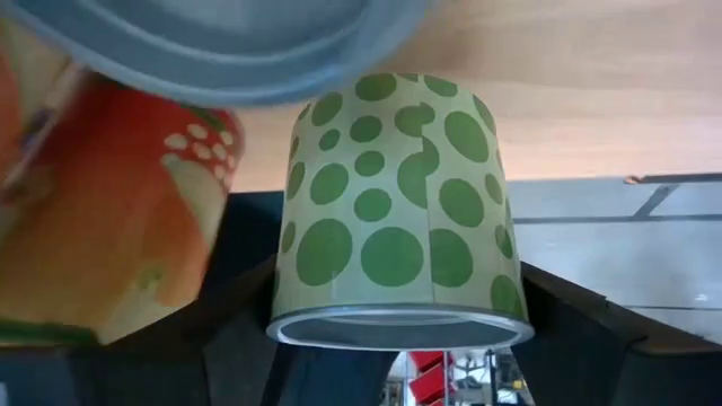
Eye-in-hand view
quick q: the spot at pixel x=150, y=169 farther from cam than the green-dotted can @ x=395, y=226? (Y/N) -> Y
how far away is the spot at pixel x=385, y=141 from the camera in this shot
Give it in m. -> 0.080 meters
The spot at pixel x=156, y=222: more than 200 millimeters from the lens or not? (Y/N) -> N
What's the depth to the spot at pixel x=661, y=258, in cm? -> 195.7 centimeters
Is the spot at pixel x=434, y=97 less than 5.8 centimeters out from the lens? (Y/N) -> N
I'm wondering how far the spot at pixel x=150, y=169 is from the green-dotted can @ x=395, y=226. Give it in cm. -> 8.3 centimeters
